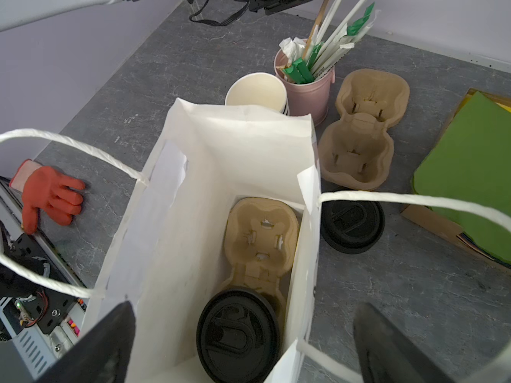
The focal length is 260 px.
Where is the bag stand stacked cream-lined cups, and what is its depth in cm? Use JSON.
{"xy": [255, 90], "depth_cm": 39.4}
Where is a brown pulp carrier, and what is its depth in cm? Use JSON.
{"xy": [261, 236], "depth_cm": 41.5}
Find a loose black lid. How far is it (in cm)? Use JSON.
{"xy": [350, 224], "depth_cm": 36.6}
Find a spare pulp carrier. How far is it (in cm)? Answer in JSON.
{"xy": [364, 129], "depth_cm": 40.8}
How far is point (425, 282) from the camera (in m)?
0.35
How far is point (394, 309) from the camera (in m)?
0.35
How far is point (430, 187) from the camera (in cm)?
34.1
